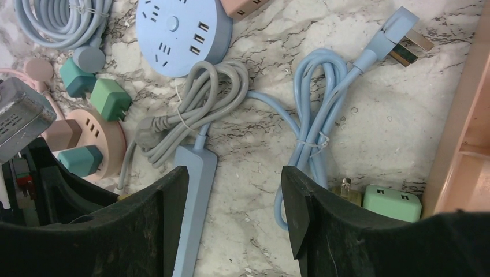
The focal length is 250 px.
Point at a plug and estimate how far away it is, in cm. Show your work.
Position in the image: (111, 100)
Opposite edges: (98, 111), (121, 88)
Size in the image = √((121 - 98)² + (111 - 88)²) = 33 px
Physical size ≈ 4.5 cm
Depth = focal length × physical size / size in the image = 250 × 4.5 / 33 = 34.1 cm
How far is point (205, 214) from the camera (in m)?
0.319
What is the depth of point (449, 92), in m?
0.188
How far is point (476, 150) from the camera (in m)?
0.159
